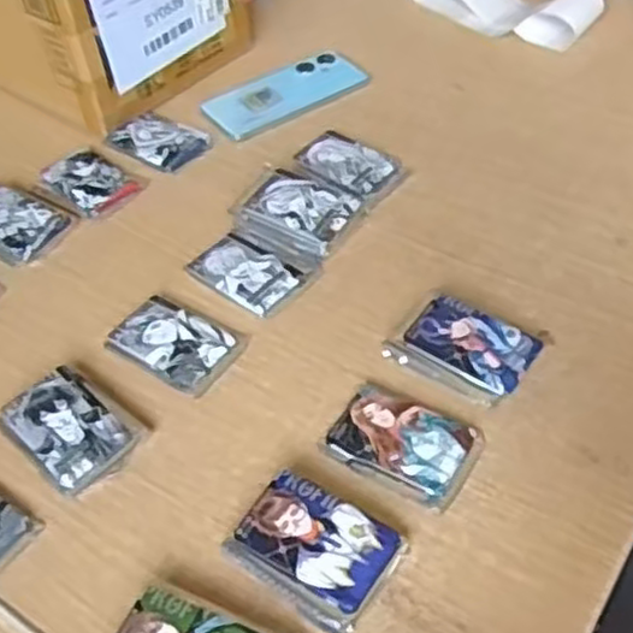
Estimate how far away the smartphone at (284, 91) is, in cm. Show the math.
Opposite edges: (214, 124), (354, 62)
True size across the view ≈ 15.4 cm
Size in the image = √((354 - 214)² + (124 - 62)²) = 153 px
Focal length ≈ 850 px
Depth = focal length × true size / size in the image = 850 × 15.4 / 153 = 85.6 cm
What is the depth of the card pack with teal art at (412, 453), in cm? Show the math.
Opposite edges: (342, 411), (468, 474)
True size across the view ≈ 9.2 cm
Size in the image = √((468 - 342)² + (474 - 411)²) = 141 px
Depth = focal length × true size / size in the image = 850 × 9.2 / 141 = 55.5 cm
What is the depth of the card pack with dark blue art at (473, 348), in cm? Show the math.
Opposite edges: (406, 322), (523, 376)
True size across the view ≈ 9.1 cm
Size in the image = √((523 - 406)² + (376 - 322)²) = 129 px
Depth = focal length × true size / size in the image = 850 × 9.1 / 129 = 60.0 cm
